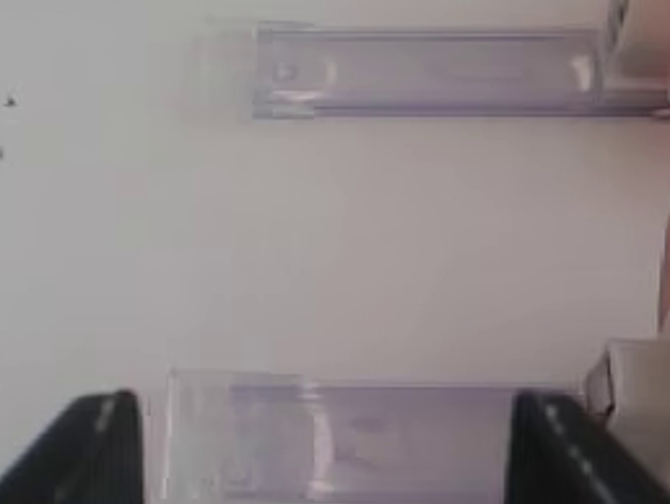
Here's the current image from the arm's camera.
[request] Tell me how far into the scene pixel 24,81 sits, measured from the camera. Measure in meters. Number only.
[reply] 0.403
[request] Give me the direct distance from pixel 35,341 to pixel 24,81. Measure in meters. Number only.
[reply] 0.094
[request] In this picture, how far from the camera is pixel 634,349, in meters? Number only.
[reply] 0.302
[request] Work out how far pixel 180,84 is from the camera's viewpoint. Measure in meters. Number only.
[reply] 0.401
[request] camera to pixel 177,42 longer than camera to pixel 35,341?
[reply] yes
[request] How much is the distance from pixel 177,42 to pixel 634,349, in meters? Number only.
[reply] 0.186
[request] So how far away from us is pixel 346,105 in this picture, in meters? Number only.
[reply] 0.396
